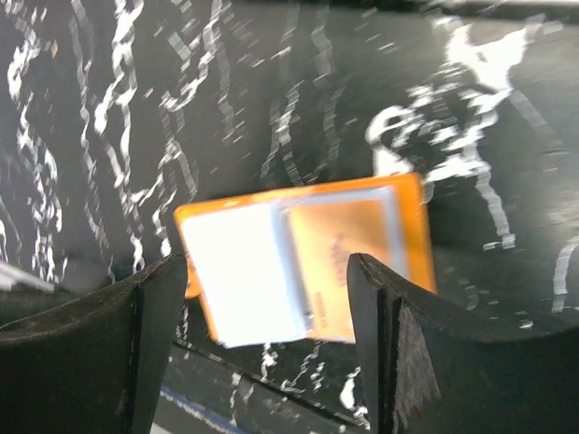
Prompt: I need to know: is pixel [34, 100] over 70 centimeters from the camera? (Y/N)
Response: N

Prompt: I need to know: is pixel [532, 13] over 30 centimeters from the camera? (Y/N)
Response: N

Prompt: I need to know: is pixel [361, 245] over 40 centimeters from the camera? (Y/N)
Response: N

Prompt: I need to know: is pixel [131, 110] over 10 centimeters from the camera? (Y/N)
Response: Y

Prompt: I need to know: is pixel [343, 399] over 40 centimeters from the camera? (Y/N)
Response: N

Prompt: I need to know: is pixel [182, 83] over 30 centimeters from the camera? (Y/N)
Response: N

